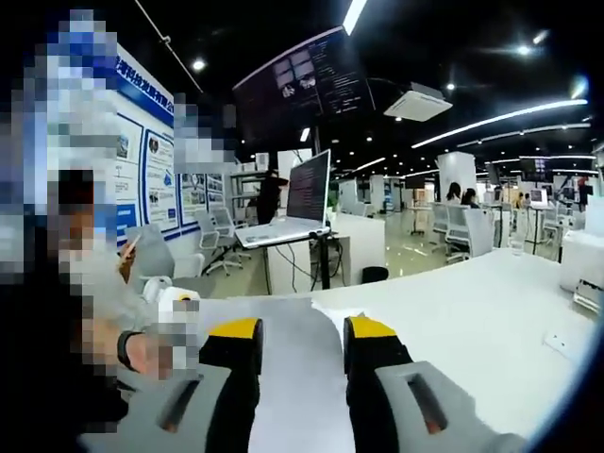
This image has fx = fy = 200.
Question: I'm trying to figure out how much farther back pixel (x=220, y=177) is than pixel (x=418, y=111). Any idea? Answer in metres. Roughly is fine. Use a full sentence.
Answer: Subtracting the depth of pixel (x=418, y=111) from that of pixel (x=220, y=177) gives 1.5 meters.

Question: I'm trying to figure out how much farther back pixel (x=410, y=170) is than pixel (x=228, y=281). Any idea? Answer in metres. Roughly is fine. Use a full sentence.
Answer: Subtracting the depth of pixel (x=228, y=281) from that of pixel (x=410, y=170) gives 2.1 meters.

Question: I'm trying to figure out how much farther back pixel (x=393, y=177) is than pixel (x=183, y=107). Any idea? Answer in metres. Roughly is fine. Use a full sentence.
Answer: Subtracting the depth of pixel (x=183, y=107) from that of pixel (x=393, y=177) gives 2.7 meters.

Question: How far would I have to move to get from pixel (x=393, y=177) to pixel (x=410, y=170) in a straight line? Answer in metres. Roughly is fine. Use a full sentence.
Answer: distance from pixel (x=393, y=177) to pixel (x=410, y=170) is roughly 0.6 meters

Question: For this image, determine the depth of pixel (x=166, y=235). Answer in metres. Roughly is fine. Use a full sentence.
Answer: The camera is separated from pixel (x=166, y=235) by 1.9 meters.

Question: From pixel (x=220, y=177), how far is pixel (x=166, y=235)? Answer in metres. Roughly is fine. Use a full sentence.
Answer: The direct distance between pixel (x=220, y=177) and pixel (x=166, y=235) works out to 2.4 meters.

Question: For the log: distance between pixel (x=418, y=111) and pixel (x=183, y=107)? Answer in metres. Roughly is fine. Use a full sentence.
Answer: The vector from pixel (x=418, y=111) to pixel (x=183, y=107) has a length of 3.6 meters.

